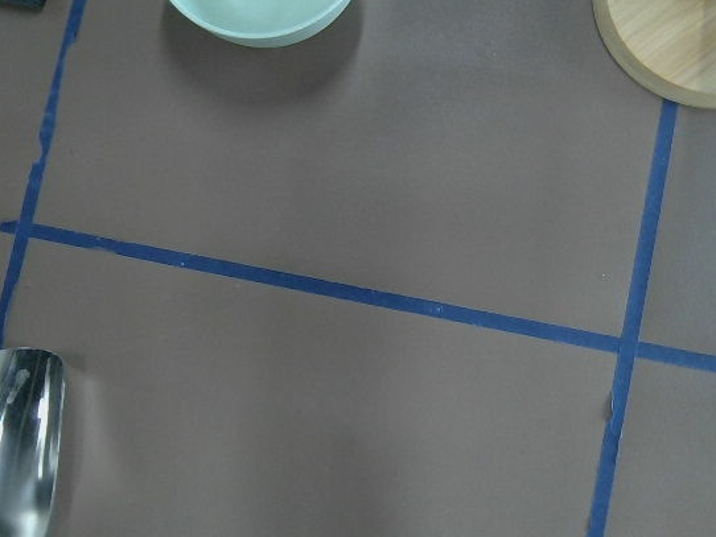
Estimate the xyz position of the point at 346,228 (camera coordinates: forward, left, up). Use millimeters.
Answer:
(397, 7, 26)

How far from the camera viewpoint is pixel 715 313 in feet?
1.236

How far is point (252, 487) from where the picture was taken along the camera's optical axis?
391mm

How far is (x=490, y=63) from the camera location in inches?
15.62

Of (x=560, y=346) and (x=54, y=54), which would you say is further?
(x=54, y=54)

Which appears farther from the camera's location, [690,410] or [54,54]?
[54,54]

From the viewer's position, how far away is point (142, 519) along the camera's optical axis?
39.5cm

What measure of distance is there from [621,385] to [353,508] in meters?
0.183

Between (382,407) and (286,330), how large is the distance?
79mm

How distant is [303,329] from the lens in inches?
15.54

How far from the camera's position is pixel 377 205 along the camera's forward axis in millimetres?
396

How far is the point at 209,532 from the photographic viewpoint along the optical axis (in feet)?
1.283

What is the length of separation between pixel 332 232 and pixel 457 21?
16.2 centimetres

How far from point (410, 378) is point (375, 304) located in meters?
0.052

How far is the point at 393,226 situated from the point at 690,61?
21.0cm

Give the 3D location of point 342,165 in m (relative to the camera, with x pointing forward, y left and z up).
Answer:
(0.399, 0.010, 0.068)

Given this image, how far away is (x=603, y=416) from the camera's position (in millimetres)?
378

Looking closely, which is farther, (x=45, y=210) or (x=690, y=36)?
(x=45, y=210)

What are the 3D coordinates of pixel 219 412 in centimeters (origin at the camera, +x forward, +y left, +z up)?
(39.5, 8.9, -9.3)

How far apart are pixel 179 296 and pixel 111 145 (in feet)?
0.370

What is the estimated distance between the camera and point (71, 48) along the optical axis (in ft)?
1.372
